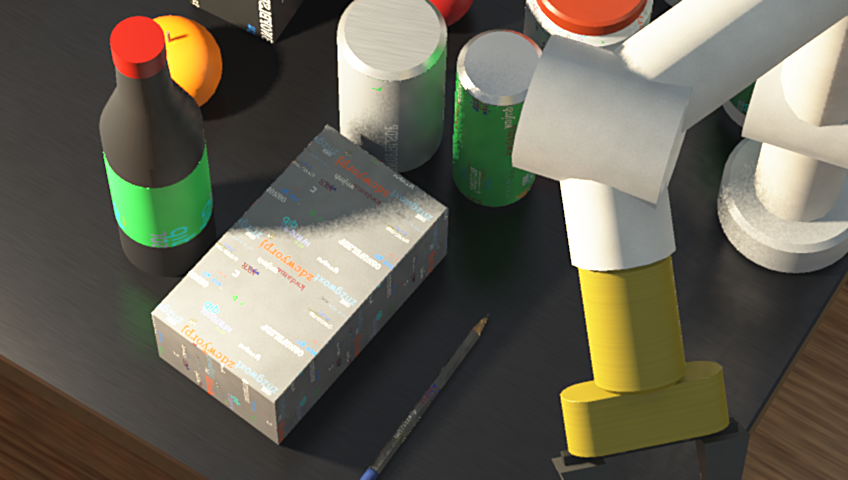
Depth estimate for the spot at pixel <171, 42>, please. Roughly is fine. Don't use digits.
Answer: One hundred sixty-four centimetres
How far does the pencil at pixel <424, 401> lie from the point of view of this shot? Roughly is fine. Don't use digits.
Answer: One hundred fifty-eight centimetres
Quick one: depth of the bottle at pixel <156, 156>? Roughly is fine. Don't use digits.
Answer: One hundred fifty centimetres
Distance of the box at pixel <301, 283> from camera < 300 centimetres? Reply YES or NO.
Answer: YES
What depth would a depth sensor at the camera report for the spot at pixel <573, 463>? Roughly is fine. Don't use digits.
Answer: One hundred thirty-six centimetres
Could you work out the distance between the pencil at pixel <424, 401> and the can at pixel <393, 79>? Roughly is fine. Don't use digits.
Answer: Twenty centimetres
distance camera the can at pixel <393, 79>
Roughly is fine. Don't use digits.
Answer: One hundred fifty-six centimetres
